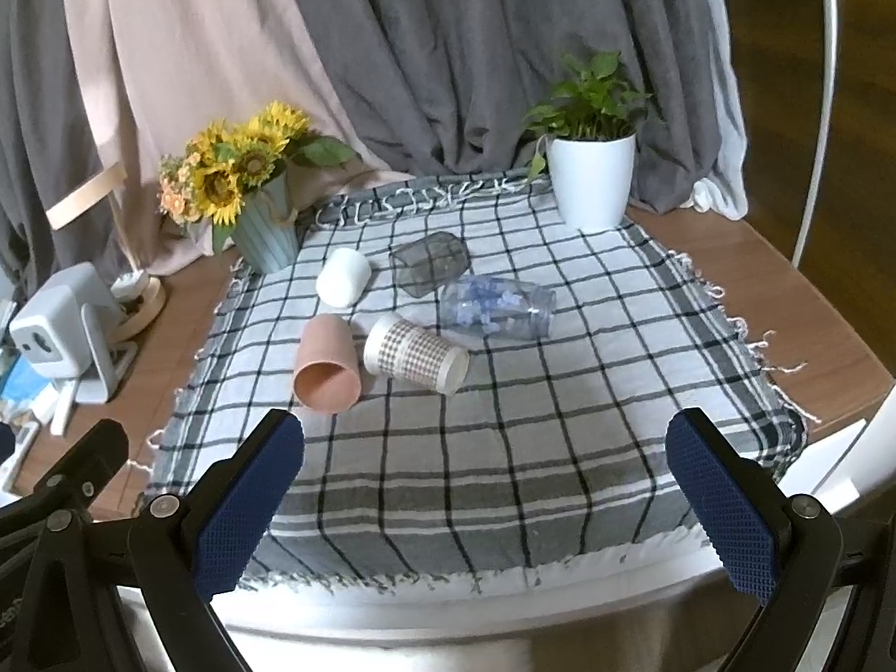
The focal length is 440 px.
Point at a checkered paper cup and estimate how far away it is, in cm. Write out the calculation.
Pixel: (399, 350)
Edges: (367, 339), (468, 368)
Size in the image = sqrt((468 - 367)**2 + (368 - 339)**2) = 105 px
True size ~ 10.9 cm
Depth = focal length * true size / size in the image = 440 * 10.9 / 105 = 45.7 cm
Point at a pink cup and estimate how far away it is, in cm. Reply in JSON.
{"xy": [327, 382], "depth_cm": 45.4}
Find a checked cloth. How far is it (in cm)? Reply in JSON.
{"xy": [542, 463], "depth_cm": 37.2}
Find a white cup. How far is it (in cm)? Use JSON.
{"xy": [347, 269], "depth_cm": 58.3}
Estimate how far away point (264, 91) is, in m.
0.661
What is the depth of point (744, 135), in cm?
61.1
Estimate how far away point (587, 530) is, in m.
0.360
